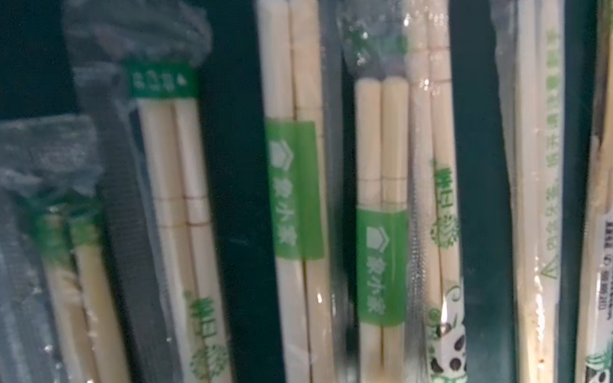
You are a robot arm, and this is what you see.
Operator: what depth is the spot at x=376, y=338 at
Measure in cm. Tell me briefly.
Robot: About 9.7 cm.
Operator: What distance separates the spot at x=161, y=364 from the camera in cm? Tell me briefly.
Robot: Maybe 10.0 cm.
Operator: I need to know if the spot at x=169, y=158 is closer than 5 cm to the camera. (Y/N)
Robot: N
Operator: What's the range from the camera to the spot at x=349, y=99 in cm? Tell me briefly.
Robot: About 8.6 cm.
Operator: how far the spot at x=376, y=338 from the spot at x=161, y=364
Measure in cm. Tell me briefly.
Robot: Around 4.8 cm.
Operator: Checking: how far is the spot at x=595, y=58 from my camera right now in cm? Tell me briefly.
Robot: Roughly 8.6 cm.
